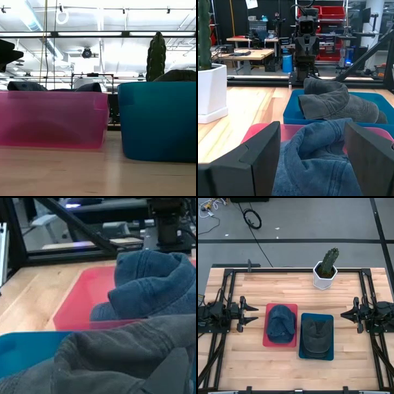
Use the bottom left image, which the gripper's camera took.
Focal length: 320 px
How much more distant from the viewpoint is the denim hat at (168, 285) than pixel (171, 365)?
29.7 centimeters
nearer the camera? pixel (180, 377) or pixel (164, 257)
pixel (180, 377)
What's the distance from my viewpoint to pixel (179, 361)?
8.9 centimeters
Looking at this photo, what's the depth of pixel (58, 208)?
76.7 centimeters
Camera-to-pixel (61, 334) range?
37.1 centimeters
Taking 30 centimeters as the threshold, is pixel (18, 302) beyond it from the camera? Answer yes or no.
yes
